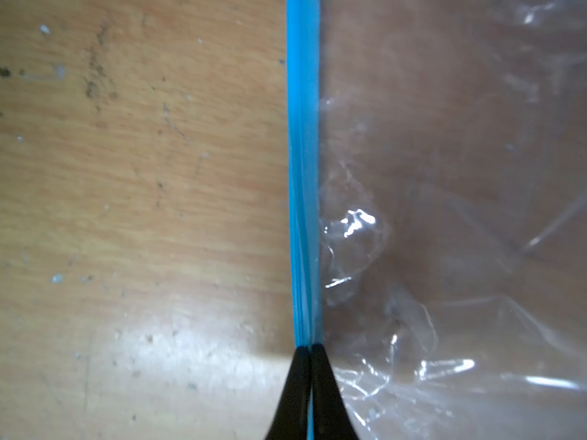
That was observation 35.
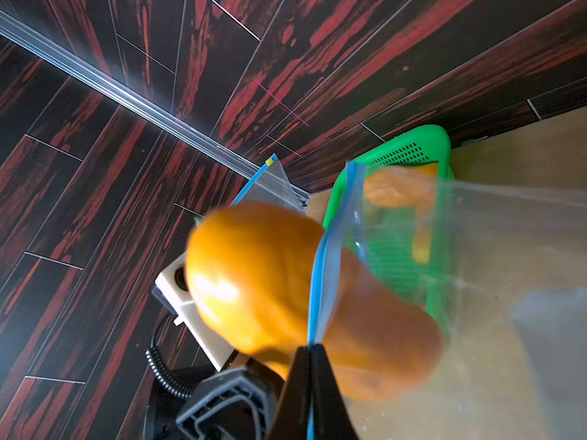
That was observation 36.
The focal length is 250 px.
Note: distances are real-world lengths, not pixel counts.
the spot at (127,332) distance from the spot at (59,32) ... 67.5 centimetres
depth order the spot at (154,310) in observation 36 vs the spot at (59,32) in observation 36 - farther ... The spot at (154,310) in observation 36
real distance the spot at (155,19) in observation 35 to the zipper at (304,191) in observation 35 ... 8.0 centimetres
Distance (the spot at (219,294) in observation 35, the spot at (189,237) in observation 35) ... 2.5 centimetres
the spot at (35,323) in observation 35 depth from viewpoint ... 10.8 centimetres
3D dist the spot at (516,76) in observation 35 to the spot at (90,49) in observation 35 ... 15.5 centimetres
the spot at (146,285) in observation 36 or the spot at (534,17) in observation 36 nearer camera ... The spot at (534,17) in observation 36
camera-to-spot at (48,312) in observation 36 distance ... 60.4 centimetres
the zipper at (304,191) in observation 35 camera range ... 9.4 centimetres
